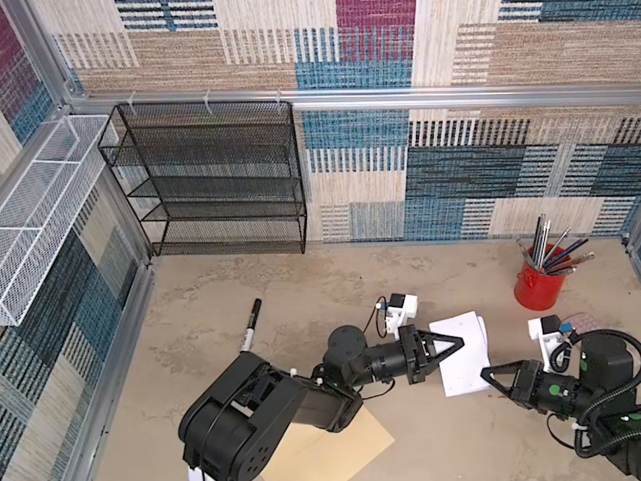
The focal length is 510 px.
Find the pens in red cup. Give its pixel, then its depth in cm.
(551, 256), 106.8 cm
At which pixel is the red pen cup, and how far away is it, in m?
(536, 288), 1.066 m
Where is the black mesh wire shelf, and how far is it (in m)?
(196, 172), 1.109 m
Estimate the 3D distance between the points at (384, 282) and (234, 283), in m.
0.342
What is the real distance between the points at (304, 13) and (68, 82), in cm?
44.6
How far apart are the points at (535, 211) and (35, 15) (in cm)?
104.1
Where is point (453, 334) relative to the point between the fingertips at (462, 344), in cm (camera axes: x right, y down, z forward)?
-1.5, -1.6, 0.5
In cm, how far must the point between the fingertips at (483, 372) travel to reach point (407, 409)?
18.8
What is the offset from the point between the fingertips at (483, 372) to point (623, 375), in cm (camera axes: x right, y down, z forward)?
14.2, -2.2, -17.6
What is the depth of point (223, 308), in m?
1.115
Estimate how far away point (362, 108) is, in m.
0.989
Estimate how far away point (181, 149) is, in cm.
105.9
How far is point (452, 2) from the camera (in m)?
0.839
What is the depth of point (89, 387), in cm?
103.2
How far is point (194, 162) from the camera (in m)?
1.086
